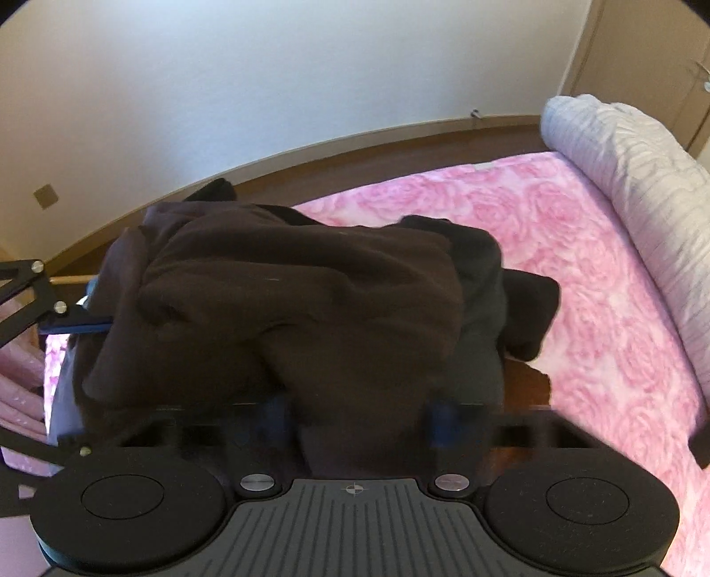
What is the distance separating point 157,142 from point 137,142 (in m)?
0.071

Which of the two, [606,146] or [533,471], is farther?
[606,146]

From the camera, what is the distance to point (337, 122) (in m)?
1.118

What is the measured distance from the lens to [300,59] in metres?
0.836

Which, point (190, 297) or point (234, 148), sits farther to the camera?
point (234, 148)

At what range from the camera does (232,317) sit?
0.371 ft

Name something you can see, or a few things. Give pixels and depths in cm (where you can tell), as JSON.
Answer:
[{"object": "garment", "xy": [292, 302], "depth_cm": 11.8}, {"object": "pale wall", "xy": [266, 80], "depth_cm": 85.2}, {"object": "bedspread", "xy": [598, 289], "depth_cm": 35.0}, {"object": "quilt", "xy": [634, 155]}, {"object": "wooden floor strip", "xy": [399, 150], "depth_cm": 129.3}]

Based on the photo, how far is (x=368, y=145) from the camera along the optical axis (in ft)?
4.170

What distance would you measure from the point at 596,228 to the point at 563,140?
19.9cm

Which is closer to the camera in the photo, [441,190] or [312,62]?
[441,190]

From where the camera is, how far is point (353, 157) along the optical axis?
1.250 metres

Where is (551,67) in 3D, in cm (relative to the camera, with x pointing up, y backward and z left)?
(131.3, -119.9, -110.6)

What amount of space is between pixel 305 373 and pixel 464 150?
1530 millimetres

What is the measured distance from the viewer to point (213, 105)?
2.753 feet

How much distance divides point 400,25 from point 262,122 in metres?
0.617

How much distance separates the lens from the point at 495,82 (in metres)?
1.208

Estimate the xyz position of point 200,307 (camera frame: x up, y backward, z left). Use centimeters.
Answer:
(-0.1, -11.1, 5.5)

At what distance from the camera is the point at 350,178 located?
1190mm
